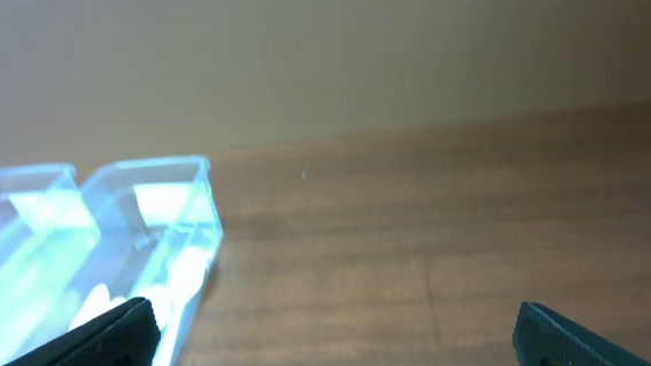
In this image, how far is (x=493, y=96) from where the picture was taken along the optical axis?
58.6cm

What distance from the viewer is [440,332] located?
315mm

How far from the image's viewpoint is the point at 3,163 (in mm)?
640

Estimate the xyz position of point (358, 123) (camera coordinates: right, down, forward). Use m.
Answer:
(0.055, -0.097, 0.609)

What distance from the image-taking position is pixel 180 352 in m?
0.331

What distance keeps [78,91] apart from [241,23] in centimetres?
27.7

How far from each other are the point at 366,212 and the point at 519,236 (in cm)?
17.3

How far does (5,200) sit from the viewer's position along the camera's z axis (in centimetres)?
45.6

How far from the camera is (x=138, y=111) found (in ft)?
1.929

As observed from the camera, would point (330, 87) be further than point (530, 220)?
Yes

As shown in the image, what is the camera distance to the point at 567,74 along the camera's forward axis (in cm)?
56.7

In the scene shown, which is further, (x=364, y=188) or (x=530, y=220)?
(x=364, y=188)

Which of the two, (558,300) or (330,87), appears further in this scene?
(330,87)

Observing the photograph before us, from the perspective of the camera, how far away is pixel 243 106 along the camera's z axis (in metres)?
0.587

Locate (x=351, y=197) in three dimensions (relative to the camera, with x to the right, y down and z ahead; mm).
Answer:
(35, 19, 484)

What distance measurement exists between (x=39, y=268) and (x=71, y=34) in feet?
1.041

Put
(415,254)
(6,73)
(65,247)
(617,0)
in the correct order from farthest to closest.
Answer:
(6,73) → (617,0) → (65,247) → (415,254)

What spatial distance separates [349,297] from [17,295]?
1.199 feet

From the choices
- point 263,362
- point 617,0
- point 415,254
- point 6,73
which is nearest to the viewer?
point 263,362

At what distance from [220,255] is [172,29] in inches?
12.78

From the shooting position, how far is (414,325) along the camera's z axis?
1.062 ft

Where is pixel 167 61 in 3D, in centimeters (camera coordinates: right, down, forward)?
(-23.1, -17.8, 54.3)

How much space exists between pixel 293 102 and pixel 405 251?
12.09 inches
